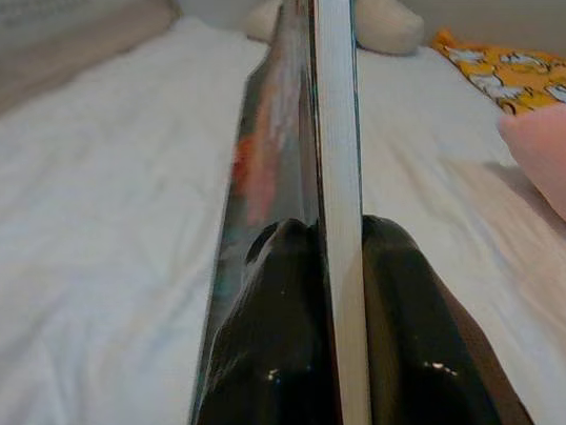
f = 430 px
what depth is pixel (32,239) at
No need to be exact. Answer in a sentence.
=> It's 389 mm away.
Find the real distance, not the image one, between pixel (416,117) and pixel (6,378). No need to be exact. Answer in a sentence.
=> I'd say 680 mm.
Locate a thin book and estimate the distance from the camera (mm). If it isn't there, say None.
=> (331,126), 80 mm
